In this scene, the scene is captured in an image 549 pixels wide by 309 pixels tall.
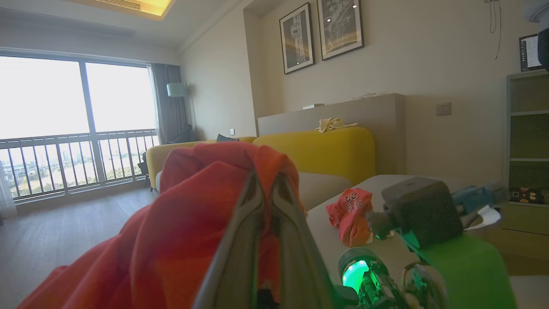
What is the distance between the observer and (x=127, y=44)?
283.4 cm

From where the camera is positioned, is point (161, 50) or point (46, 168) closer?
point (46, 168)

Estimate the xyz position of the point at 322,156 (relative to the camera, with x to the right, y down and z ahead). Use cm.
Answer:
(34.2, 5.6, 145.8)

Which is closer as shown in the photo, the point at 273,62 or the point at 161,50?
the point at 273,62

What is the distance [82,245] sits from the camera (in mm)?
1453

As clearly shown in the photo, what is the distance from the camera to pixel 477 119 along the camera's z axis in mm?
1276

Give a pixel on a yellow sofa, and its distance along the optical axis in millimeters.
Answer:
[317, 150], 1488 millimeters

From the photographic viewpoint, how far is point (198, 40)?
9.601ft

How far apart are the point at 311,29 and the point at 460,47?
1.222 metres

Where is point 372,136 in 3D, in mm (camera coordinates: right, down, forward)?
(686, -83, 1436)

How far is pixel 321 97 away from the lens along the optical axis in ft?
6.678

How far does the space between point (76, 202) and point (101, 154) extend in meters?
0.675

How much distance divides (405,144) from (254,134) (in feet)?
4.709

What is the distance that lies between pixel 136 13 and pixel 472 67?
10.572 feet

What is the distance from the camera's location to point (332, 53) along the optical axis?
191.4 centimetres

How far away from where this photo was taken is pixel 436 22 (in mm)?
1367

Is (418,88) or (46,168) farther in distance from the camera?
(46,168)

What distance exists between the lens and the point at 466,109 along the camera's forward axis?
130.8 centimetres
